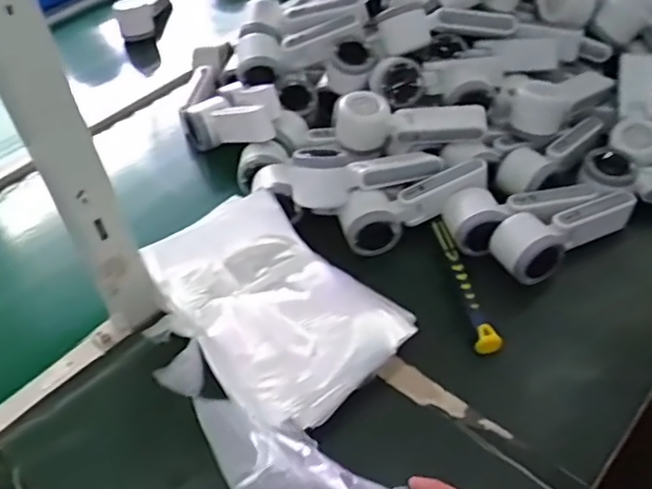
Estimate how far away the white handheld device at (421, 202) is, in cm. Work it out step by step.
Endpoints: (339, 222), (487, 182)
Real size ~ 16.4 cm
Size in the image = sqrt((487 - 339)**2 + (222 - 182)**2) = 153 px
Focal length ~ 640 px
Distance = focal length * real size / size in the image = 640 * 16.4 / 153 = 68.6 cm
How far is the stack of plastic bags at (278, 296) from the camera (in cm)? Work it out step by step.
Endpoints: (154, 243), (329, 418)
Real size ~ 22.8 cm
Size in the image = sqrt((329 - 154)**2 + (418 - 243)**2) = 247 px
Distance = focal length * real size / size in the image = 640 * 22.8 / 247 = 59.1 cm
